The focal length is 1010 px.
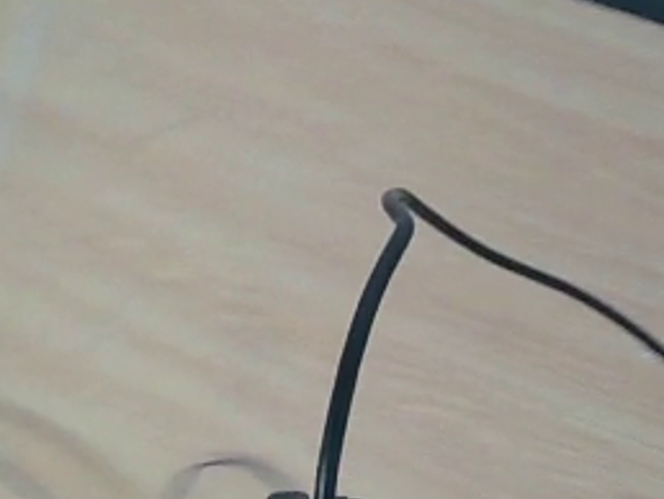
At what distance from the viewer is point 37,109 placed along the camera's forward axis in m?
0.583

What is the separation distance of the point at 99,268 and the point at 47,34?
162 millimetres

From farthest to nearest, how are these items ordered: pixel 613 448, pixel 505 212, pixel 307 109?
pixel 307 109, pixel 505 212, pixel 613 448

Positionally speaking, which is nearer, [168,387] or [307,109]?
[168,387]

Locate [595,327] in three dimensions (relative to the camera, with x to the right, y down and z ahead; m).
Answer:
(0.125, 0.037, 0.476)

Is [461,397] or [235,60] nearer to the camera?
[461,397]

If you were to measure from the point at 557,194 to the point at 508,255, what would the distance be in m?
0.043

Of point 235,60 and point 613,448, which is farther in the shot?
point 235,60

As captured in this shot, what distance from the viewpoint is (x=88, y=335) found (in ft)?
1.667

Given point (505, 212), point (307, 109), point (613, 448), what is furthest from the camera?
point (307, 109)

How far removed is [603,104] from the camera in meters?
0.538

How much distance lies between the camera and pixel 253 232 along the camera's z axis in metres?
0.526

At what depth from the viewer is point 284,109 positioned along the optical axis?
22.10 inches

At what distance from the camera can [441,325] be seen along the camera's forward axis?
1.598ft

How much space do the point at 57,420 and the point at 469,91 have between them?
272mm

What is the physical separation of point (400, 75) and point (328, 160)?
65 mm

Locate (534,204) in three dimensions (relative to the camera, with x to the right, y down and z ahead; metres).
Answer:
(0.101, -0.022, 0.514)

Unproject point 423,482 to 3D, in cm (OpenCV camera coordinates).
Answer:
(4.1, 10.5, 44.9)

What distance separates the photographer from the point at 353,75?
56.7 centimetres

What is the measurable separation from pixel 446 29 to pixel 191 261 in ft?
0.626

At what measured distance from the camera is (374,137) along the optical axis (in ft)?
1.790

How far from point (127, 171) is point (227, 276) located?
88 mm

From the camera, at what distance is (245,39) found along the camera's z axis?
588 millimetres
